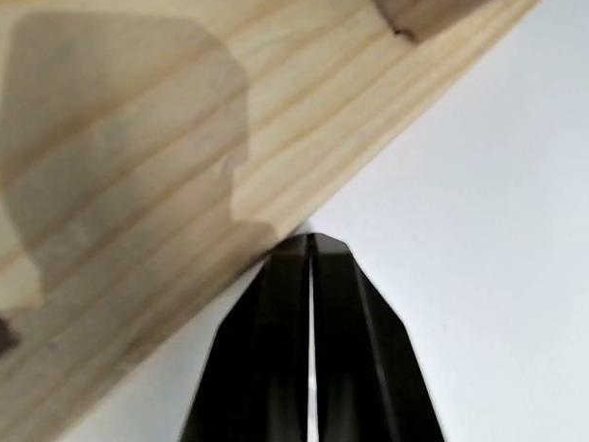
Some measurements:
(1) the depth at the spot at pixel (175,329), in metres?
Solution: About 0.078 metres.
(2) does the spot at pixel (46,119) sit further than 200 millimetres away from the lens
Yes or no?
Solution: no
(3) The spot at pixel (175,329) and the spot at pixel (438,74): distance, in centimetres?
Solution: About 12.4 centimetres apart.
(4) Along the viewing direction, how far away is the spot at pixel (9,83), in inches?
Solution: It's roughly 2.9 inches from the lens.
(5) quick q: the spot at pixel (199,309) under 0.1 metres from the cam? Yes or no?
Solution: yes
